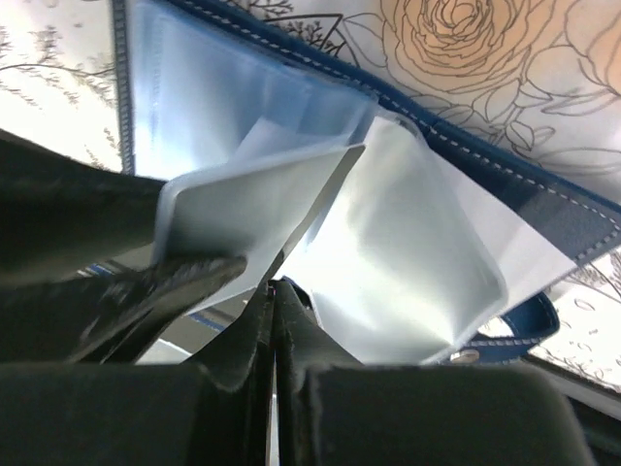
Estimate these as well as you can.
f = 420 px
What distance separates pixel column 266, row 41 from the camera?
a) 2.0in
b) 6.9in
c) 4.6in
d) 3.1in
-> c)
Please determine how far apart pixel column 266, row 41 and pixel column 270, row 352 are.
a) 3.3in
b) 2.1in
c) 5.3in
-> a)
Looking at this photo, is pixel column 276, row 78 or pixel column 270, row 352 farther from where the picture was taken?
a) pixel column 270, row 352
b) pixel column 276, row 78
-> b)
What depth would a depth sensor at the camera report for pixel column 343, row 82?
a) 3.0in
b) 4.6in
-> b)
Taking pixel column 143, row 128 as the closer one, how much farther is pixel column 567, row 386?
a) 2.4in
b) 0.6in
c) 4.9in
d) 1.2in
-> d)
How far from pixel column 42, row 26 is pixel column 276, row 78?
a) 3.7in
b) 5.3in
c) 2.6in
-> a)
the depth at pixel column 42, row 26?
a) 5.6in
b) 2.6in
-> a)
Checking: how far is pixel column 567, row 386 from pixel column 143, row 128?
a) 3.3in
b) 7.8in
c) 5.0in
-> b)
